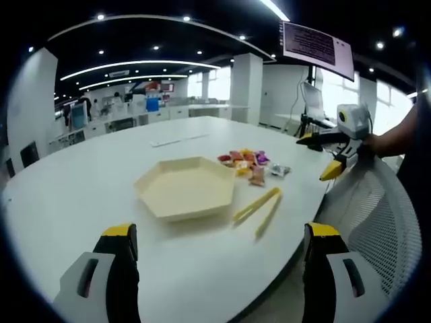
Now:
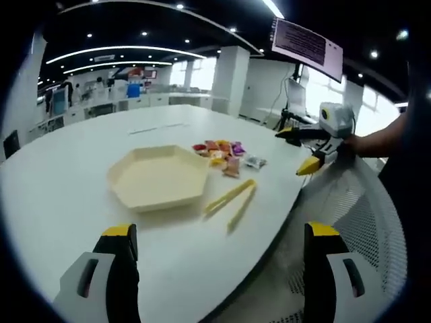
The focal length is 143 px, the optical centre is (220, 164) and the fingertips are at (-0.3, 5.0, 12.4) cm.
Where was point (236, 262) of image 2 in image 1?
[263, 268]
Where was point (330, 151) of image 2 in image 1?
[350, 153]
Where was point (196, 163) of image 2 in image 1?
[222, 173]
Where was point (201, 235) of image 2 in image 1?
[230, 243]
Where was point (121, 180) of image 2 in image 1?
[148, 192]
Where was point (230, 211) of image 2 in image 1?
[257, 219]
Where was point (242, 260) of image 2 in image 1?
[267, 266]
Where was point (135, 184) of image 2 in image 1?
[163, 195]
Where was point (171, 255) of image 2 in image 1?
[200, 262]
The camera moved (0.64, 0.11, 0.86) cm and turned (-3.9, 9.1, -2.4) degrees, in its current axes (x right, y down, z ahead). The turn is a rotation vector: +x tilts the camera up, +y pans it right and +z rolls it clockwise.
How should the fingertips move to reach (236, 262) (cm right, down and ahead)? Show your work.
Match in image 1: (263, 268)
Lens distortion: too large to triangulate
Estimated depth ≈ 15.5 cm
Right of the camera ≈ 2.1 cm
Down from the camera ≈ 12.9 cm
From the fingertips = (right, down, depth) - fingertips = (2.1, 12.9, 15.5) - (-0.3, 5.0, 12.4) = (2.4, 7.9, 3.1) cm
Would the fingertips close on that exact spot? no
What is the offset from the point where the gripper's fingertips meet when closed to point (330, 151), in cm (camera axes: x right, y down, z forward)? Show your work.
Match in image 1: (350, 153)
Lens distortion: too large to triangulate
Estimated depth ≈ 21.1 cm
Right of the camera ≈ 20.8 cm
Down from the camera ≈ -2.5 cm
From the fingertips = (right, down, depth) - fingertips = (20.8, -2.5, 21.1) - (-0.3, 5.0, 12.4) = (21.1, -7.5, 8.7) cm
Would the fingertips close on that exact spot? no
